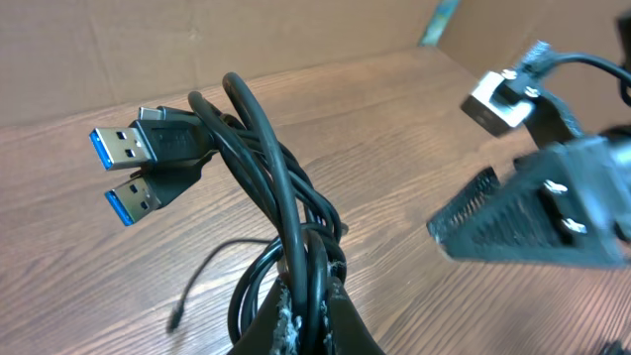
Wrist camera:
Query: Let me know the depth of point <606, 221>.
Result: 16.2 cm.
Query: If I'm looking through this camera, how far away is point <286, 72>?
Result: 73.6 cm.
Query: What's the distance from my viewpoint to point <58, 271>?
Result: 38.9 cm.
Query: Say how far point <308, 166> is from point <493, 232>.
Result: 41.2 cm.
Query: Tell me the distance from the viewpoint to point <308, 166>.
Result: 57.6 cm.
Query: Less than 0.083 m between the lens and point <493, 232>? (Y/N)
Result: N.
